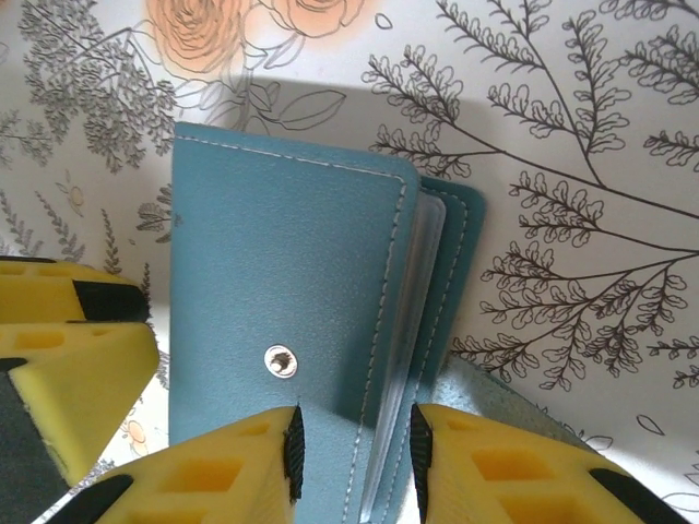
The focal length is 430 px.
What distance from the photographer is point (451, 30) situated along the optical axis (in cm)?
9.1

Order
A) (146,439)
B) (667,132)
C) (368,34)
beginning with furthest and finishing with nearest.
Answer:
(146,439) → (368,34) → (667,132)

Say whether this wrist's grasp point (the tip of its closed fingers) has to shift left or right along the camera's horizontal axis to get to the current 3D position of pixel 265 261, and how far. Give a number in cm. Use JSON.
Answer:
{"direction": "left", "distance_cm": 2.1}

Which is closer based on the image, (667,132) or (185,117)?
(667,132)

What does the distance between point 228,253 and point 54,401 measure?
0.052m

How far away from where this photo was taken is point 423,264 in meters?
0.094

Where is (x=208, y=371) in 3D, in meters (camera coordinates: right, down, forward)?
(-0.040, 0.030, 0.117)

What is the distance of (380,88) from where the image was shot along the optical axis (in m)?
0.101

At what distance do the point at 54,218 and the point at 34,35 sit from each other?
0.225 ft

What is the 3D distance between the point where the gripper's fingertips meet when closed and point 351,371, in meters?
0.011

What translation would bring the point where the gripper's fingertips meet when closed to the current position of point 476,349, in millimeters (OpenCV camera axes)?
(29, -14, 10)

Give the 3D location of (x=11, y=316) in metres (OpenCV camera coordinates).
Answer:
(-0.111, 0.018, 0.137)

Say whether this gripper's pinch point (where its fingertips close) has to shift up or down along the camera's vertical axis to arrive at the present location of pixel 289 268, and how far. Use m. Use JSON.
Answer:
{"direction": "up", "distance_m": 0.034}

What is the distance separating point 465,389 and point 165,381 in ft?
0.381

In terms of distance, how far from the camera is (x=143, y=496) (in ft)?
0.190

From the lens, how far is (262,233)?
0.098 meters

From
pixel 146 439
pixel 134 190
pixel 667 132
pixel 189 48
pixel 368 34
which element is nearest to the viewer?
pixel 667 132

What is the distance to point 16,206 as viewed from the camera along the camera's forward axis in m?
0.186

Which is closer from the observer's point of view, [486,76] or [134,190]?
[486,76]

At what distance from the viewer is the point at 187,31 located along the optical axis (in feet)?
0.404

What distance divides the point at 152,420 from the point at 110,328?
72mm

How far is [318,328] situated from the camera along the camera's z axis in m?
0.097

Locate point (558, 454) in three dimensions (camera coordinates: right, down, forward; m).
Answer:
(0.032, 0.030, 0.066)

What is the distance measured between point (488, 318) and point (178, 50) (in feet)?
0.382

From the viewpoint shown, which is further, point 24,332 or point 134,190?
point 134,190

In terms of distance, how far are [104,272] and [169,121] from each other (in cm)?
7.1

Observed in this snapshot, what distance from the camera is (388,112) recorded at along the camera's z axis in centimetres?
10.1
